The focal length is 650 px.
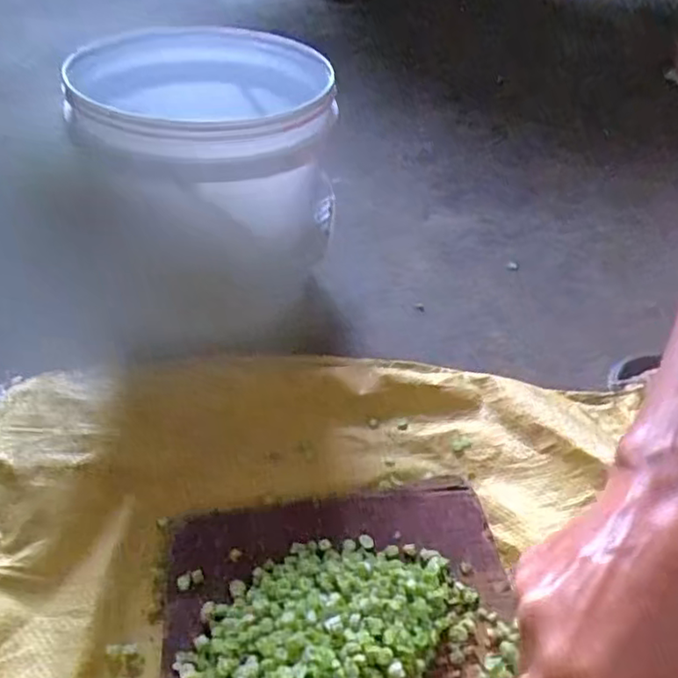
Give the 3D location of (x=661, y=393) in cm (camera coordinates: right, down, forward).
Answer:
(14.3, 2.4, 28.7)

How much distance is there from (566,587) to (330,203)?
1.510ft

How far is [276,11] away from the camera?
1421 millimetres

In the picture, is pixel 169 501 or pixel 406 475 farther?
pixel 406 475

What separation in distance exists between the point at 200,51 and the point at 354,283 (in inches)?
10.13

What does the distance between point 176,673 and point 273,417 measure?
0.190 meters

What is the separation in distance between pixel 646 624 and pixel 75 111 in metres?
0.463

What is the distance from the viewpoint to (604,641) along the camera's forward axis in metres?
0.235

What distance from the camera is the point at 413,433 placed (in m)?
0.504

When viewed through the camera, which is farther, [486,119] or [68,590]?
[486,119]

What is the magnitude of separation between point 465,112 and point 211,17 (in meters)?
0.793

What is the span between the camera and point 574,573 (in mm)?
254

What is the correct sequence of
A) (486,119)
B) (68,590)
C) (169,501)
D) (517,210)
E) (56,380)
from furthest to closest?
1. (486,119)
2. (517,210)
3. (56,380)
4. (169,501)
5. (68,590)

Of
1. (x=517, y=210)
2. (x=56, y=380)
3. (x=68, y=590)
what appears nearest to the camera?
(x=68, y=590)

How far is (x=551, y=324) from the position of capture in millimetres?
639

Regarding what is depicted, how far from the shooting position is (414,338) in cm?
60.8

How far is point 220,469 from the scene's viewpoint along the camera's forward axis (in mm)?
460

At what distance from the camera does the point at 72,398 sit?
457 millimetres

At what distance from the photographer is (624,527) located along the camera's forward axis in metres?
0.257

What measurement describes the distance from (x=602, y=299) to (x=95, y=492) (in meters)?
0.521

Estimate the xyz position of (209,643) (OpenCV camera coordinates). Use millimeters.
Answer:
(-72, 170, 363)

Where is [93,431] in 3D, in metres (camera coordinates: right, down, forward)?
(-0.164, 0.062, 0.435)

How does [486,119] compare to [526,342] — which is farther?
[486,119]
